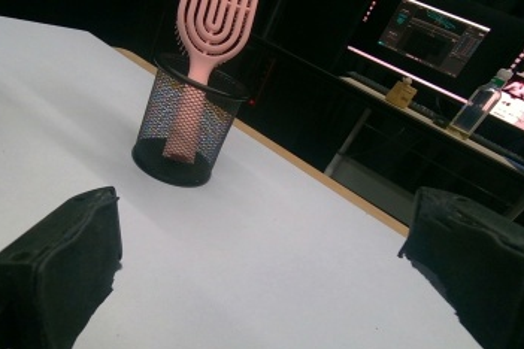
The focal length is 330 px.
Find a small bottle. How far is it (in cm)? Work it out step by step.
Location: (484, 99)
Edges: (471, 95), (490, 109)
Span in pixels = √((490 − 471)² + (109 − 95)²) = 24 px
Physical span ≈ 7.8 cm
Depth = focal length × physical span / span in pixels = 330 × 7.8 / 24 = 107.2 cm
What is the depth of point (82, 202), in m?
0.08
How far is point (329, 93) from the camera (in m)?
1.75
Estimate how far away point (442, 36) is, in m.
1.38
